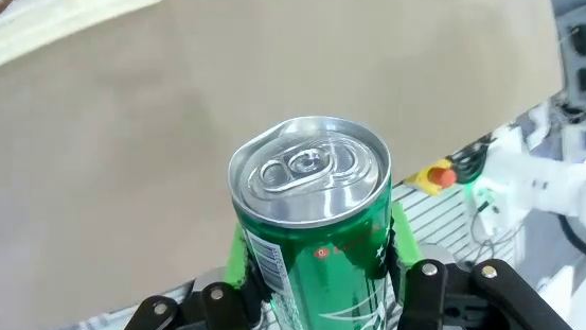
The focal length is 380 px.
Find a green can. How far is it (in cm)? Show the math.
Location: (308, 181)
Edge pixels: (247, 239), (388, 239)
Span in pixels = 388 − 247 = 141 px
True span ≈ 4.8 cm
Distance from the camera = focal length × true span / span in pixels = 380 × 4.8 / 141 = 12.9 cm
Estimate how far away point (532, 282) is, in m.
2.250
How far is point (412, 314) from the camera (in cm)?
9.3
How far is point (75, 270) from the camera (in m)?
0.400
